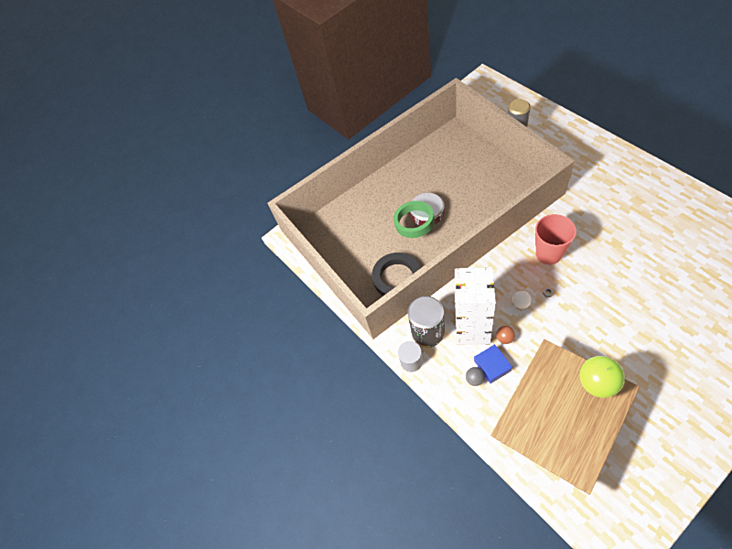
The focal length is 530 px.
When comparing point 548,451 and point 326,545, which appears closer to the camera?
point 548,451

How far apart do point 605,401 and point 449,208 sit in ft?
1.920

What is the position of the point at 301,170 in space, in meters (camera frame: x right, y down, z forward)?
(-0.300, -0.484, 2.468)

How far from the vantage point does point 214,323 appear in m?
2.127

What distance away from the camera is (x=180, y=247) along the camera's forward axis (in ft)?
7.702

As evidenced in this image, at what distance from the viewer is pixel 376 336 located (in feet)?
3.890

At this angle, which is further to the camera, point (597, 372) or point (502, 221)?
point (502, 221)

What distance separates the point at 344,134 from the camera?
2513 mm

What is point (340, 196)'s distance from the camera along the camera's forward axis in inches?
55.33

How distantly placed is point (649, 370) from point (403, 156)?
0.790m

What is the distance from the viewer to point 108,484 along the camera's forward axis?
1.864m

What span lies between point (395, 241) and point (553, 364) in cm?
48.1

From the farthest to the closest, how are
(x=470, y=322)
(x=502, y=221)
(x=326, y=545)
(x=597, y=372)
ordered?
(x=326, y=545) > (x=502, y=221) > (x=470, y=322) > (x=597, y=372)

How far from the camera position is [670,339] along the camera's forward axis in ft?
3.578

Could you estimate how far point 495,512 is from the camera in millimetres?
1637

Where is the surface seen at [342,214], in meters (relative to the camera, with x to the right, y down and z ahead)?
(-0.061, -0.155, 1.374)

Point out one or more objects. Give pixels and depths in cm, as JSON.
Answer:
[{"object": "cylinder", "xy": [410, 356], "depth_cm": 109.6}, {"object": "box", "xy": [492, 363], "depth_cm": 109.3}, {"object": "ball", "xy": [522, 299], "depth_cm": 114.2}]

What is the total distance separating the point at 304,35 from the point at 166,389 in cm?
150.3
